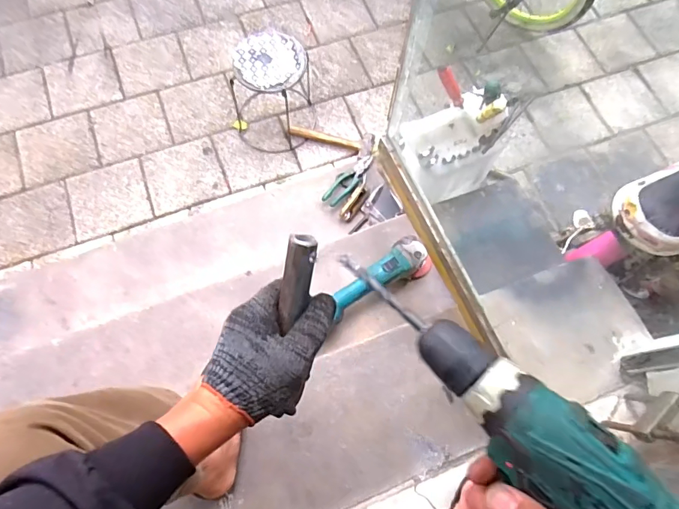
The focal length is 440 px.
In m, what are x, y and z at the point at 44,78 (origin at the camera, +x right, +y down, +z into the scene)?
(-1.082, -0.647, 1.607)

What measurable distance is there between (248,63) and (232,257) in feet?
1.96

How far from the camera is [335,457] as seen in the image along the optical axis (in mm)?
795

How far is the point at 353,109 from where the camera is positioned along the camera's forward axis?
1.60 meters

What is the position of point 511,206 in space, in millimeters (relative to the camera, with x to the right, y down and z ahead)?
(410, -115, 1040)

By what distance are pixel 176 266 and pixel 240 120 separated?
0.63 m

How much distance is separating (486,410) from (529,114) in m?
1.56

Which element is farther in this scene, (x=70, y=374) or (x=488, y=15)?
(x=488, y=15)

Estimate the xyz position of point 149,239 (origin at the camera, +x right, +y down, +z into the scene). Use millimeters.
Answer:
(-518, -40, 1191)

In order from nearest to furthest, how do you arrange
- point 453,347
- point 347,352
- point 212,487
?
point 453,347 → point 212,487 → point 347,352

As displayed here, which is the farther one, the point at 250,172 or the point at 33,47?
the point at 33,47

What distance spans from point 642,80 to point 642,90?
61 mm

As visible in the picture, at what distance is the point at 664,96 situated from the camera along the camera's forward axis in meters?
1.58

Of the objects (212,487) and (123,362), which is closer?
(212,487)

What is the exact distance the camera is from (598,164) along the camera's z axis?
1.54 meters

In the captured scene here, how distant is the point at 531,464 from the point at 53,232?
1529mm

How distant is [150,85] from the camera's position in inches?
64.32

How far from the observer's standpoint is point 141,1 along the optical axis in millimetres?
1783

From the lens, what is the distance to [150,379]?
0.97 metres

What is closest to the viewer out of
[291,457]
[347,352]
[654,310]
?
[291,457]

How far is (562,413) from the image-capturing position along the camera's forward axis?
262 mm

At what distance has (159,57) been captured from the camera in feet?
5.49

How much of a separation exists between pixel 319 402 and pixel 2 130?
58.79 inches
